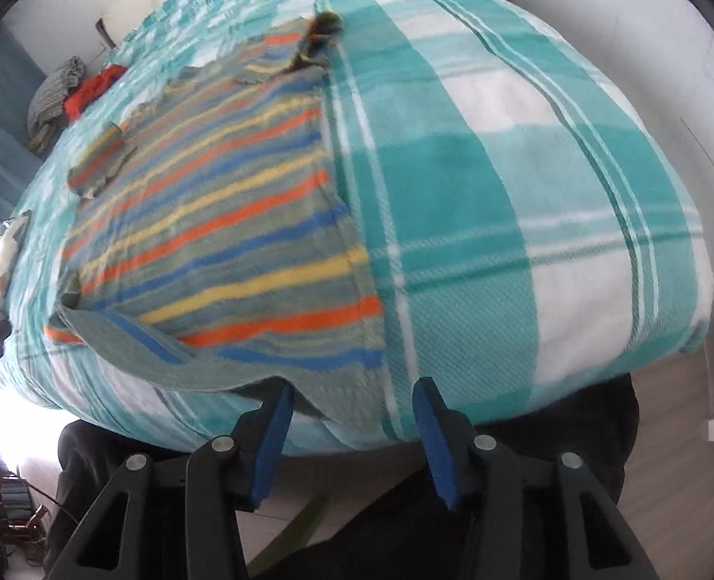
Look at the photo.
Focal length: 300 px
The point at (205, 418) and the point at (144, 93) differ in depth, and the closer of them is the point at (205, 418).
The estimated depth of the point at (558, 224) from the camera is 144 mm.
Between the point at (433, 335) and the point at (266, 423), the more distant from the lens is the point at (433, 335).
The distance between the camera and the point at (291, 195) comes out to 178 mm.
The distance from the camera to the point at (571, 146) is 152 mm.
